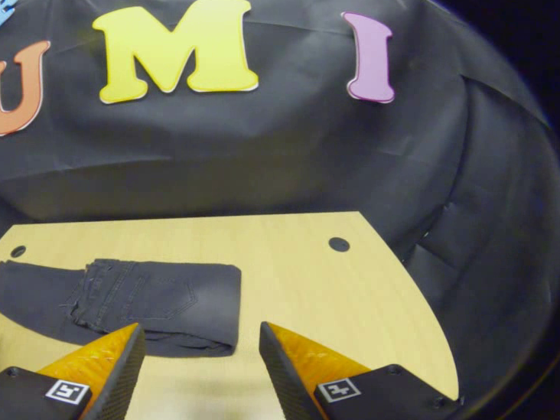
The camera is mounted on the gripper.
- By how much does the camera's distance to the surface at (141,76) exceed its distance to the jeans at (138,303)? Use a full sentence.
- The depth of the surface at (141,76) exceeds that of the jeans at (138,303) by 8.7 cm.
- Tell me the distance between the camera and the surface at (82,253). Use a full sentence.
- The surface at (82,253) sits 43.9 cm from the camera.
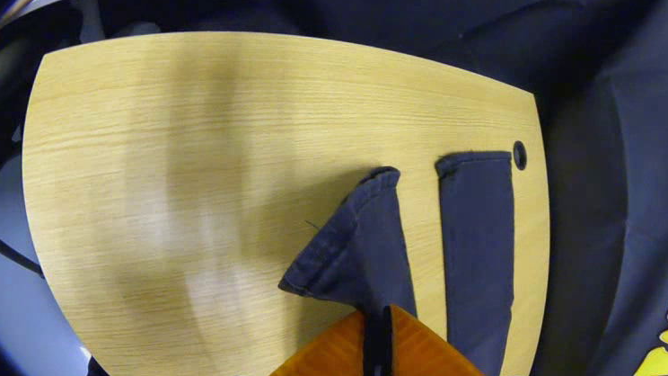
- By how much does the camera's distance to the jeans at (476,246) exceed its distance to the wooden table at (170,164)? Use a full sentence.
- The depth of the jeans at (476,246) exceeds that of the wooden table at (170,164) by 14.9 cm.
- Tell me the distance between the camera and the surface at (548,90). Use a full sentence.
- The surface at (548,90) sits 48.5 cm from the camera.
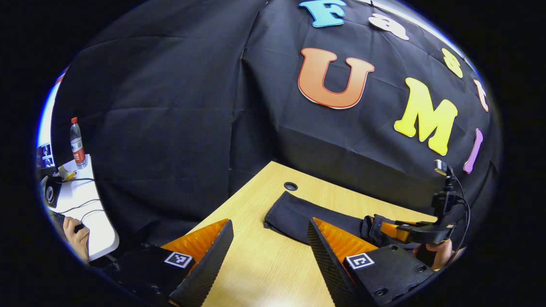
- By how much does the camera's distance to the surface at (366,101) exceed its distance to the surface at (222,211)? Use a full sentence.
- The depth of the surface at (366,101) exceeds that of the surface at (222,211) by 14.3 cm.
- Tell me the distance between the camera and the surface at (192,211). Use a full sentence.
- The surface at (192,211) sits 78.3 cm from the camera.
